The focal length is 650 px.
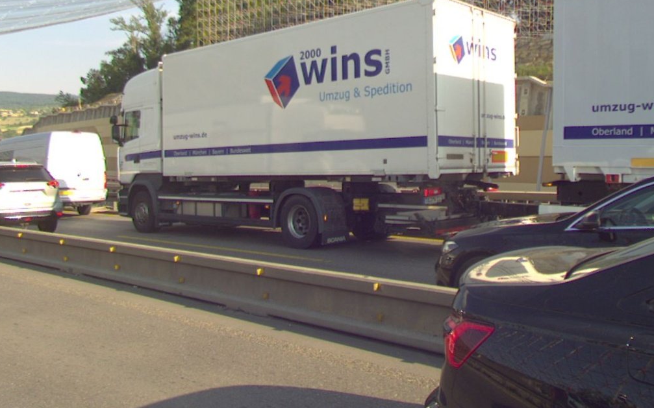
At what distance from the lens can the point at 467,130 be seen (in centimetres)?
1014

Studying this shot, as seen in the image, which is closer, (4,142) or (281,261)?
(281,261)

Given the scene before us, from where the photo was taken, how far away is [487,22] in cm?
1052

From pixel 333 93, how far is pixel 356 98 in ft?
1.75

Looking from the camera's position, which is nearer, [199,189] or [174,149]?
[174,149]

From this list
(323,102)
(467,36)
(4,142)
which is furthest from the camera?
(4,142)

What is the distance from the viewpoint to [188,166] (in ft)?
45.6

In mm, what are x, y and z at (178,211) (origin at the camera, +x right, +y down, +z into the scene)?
(-3225, 140, 14346)

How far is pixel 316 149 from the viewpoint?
1126 centimetres

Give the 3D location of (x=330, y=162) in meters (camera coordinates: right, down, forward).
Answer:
(0.07, -0.69, 11.00)

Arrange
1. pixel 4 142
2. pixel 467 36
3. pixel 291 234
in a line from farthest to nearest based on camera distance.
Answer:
1. pixel 4 142
2. pixel 291 234
3. pixel 467 36

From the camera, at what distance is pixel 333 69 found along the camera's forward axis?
1089cm

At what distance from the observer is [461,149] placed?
10010 millimetres

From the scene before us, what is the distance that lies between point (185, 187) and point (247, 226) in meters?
3.17

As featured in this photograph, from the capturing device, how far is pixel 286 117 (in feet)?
38.5

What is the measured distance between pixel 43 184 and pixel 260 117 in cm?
554

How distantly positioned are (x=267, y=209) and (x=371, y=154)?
275 cm

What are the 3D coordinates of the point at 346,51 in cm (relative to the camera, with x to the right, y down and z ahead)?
(33, -247, 1065)

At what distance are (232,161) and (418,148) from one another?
447 cm

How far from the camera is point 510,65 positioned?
36.5ft

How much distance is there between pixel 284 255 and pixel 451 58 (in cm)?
417

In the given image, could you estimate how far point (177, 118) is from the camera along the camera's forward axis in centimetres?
1410

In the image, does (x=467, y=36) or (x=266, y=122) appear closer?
(x=467, y=36)
